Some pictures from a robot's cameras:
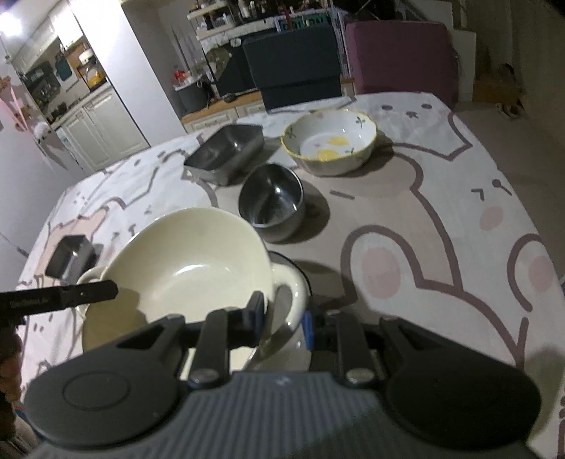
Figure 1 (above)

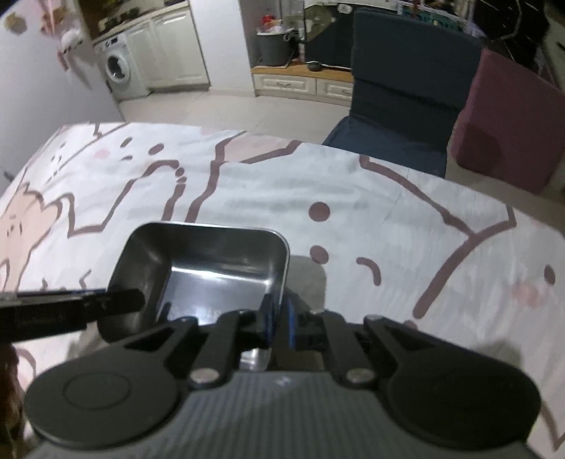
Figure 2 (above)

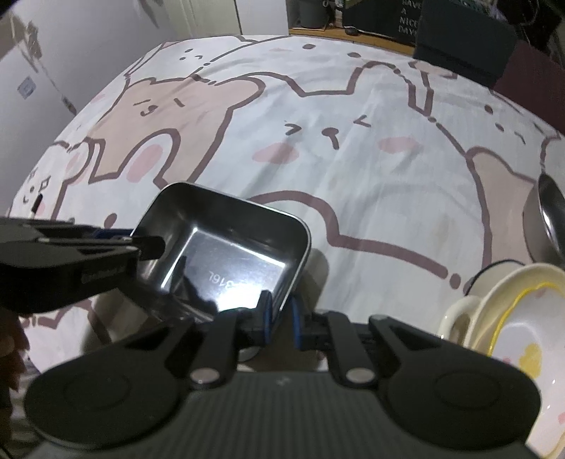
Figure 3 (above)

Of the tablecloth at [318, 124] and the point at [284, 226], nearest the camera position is the point at [284, 226].
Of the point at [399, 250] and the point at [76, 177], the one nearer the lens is the point at [399, 250].
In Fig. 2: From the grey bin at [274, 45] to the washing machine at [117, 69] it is 192.3 cm.
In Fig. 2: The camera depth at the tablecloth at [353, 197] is 25.3 cm.
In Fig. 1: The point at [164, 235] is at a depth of 20.8 cm.
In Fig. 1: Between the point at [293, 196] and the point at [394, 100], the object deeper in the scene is the point at [394, 100].
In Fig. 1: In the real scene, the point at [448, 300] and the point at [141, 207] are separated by 53.1 cm, point to point.
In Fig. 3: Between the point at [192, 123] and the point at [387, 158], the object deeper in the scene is the point at [192, 123].
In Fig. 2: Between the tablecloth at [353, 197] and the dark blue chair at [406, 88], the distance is 67.8 cm.
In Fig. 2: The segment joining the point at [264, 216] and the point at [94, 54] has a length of 121.1 cm.
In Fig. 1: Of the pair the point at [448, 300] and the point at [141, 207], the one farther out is the point at [141, 207].
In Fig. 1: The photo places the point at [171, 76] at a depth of 182.7 cm.
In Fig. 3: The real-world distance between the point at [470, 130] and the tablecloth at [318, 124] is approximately 22.5 cm.
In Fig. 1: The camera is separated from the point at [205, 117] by 200.9 cm.
